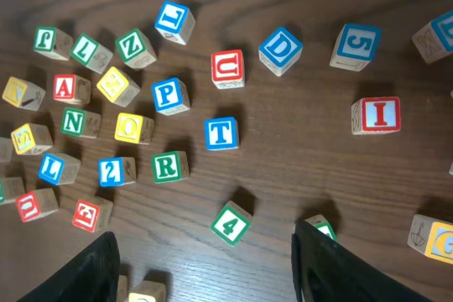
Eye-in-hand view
Q1. If the picture were gradually cropped from its right side, which of the yellow cube at pixel 134,130 or the red-lettered cube at pixel 377,120 would survive longer?
A1. The yellow cube

Q2. Turn the image upside down: which of the yellow block at pixel 113,83 or the yellow cube at pixel 134,130 would now appear lower?
A2. The yellow block

Q3. If the image is given a quarter turn clockwise, would the yellow cube at pixel 134,130 end up below or above the red-lettered cube at pixel 377,120?
A3. Above

